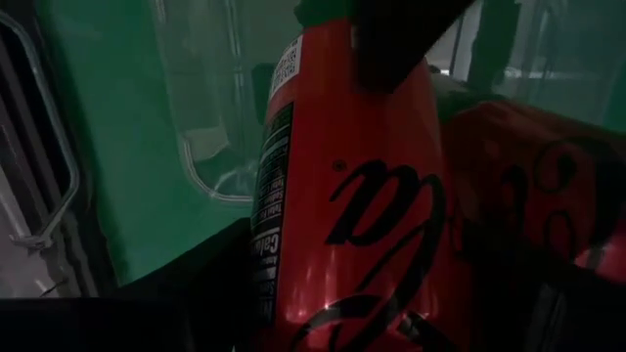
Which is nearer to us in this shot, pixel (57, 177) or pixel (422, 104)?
pixel (422, 104)
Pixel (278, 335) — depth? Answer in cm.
6.8 cm
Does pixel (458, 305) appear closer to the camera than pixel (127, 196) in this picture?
yes
